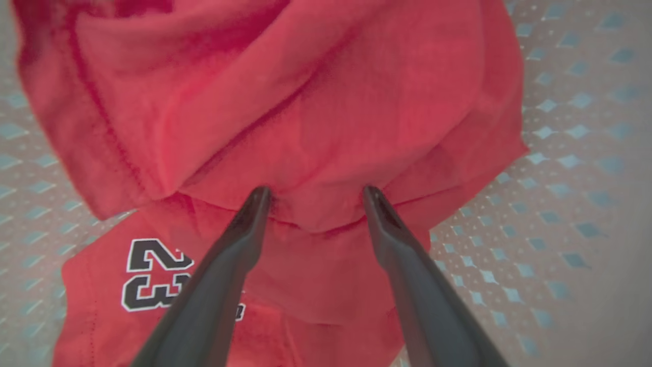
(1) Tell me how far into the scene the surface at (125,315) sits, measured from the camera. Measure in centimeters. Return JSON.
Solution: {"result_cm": 12.8}
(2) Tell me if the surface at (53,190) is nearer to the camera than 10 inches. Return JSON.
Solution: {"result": true}
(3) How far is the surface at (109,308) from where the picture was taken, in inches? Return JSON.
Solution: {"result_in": 5.1}
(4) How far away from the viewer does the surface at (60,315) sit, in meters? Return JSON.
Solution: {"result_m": 0.130}
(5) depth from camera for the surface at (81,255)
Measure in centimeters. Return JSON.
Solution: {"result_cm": 13.6}
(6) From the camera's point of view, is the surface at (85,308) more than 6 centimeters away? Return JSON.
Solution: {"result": true}
